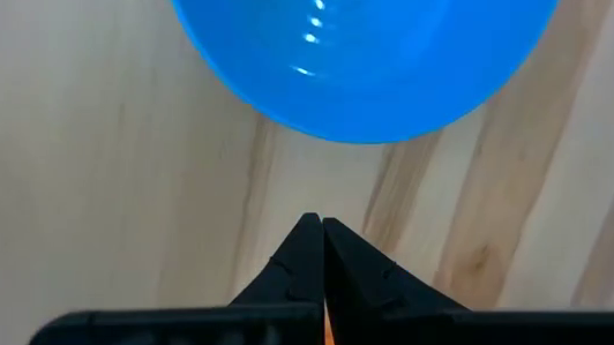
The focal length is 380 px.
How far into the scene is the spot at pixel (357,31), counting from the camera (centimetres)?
16.5
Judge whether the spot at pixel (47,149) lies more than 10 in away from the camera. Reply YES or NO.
NO
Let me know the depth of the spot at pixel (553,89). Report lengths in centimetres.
20.1
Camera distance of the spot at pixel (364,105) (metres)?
0.151
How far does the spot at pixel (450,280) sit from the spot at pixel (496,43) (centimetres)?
13.2
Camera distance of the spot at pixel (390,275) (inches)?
2.8
